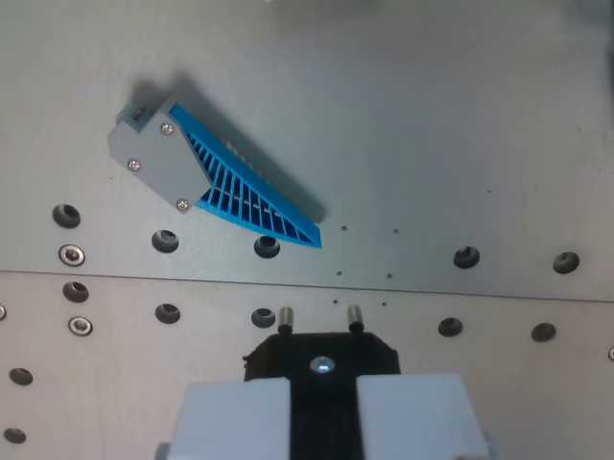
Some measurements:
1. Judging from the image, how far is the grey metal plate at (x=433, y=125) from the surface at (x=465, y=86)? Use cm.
2.9cm
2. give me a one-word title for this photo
workbench
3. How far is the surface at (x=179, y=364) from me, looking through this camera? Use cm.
45.3cm
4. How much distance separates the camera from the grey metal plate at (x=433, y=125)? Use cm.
36.6cm
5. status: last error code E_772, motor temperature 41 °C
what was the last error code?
the last error code was E_772.
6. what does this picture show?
it shows a blue and grey finger-like part resting on a metal surface with holes in it, with a gripper poking in from the bottom.
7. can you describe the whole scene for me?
a blue ribbed, wedge-shaped piece attached to a grey block with screws is lying on a metal surface. the surface is made of grey panels with a seam between them and a scattering of round holes. at the bottom edge there's a black gripper part with two pale, blurry jaws.
